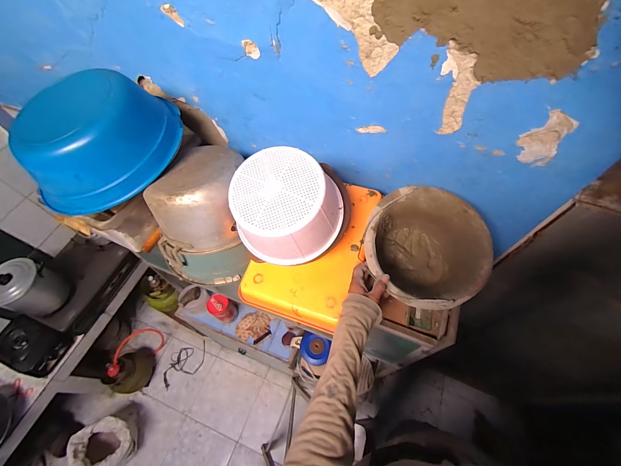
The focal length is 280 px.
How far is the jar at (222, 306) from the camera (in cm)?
134.3
